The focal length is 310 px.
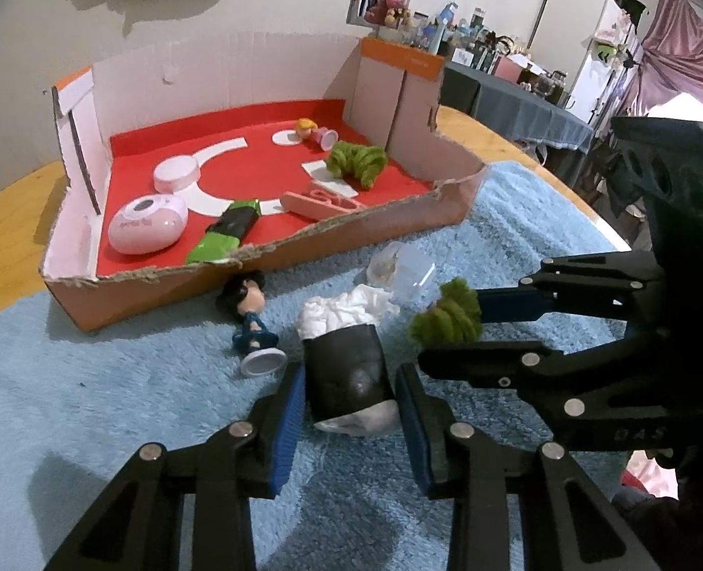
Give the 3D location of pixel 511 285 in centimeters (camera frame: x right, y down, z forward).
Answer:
(11.4, -0.1, 20.2)

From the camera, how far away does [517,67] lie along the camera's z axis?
114.1 cm

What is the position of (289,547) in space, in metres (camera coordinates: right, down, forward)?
(-0.024, 0.101, 0.087)

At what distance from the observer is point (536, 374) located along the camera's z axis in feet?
0.298

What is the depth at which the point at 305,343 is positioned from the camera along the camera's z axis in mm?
123

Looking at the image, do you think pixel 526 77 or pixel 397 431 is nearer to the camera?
pixel 397 431

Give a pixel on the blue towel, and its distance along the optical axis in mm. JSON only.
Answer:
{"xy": [97, 423], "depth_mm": 97}

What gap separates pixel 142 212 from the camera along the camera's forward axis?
0.145 metres

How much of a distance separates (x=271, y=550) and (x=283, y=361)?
8.4cm

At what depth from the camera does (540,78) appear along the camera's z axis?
43.62 inches

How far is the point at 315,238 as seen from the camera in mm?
148

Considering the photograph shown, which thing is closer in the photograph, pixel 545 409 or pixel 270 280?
pixel 545 409

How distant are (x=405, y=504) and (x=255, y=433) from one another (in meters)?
0.077

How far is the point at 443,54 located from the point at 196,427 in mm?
1437

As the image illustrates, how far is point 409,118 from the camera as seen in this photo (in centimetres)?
25.2

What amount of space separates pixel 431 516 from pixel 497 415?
0.062 metres

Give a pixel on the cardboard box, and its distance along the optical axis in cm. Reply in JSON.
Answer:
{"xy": [158, 291], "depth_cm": 12.2}

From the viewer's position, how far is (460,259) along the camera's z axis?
0.682 ft

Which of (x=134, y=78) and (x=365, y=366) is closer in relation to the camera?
(x=365, y=366)
